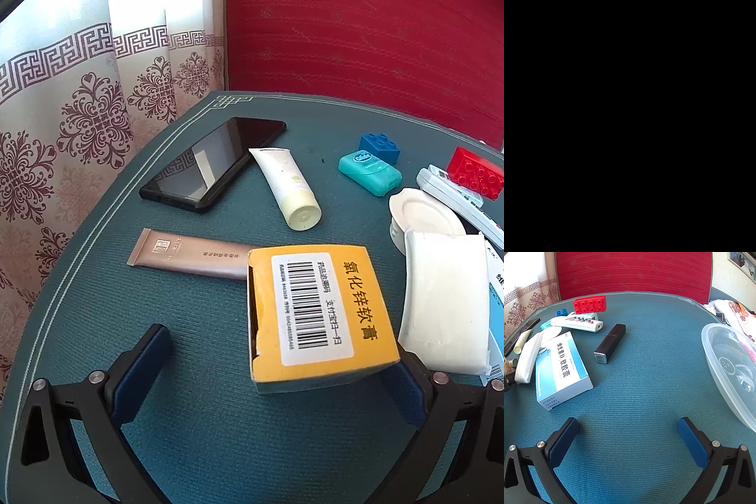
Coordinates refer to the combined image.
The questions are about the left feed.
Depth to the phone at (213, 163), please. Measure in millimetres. 199 millimetres.
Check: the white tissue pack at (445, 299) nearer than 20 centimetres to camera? Yes.
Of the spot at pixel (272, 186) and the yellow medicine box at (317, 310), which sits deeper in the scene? The spot at pixel (272, 186).
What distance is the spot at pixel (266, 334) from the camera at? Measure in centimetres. 6.2 centimetres.
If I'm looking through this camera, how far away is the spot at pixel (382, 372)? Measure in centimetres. 8.3 centimetres.
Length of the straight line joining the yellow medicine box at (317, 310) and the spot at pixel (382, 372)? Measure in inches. 2.2 inches.
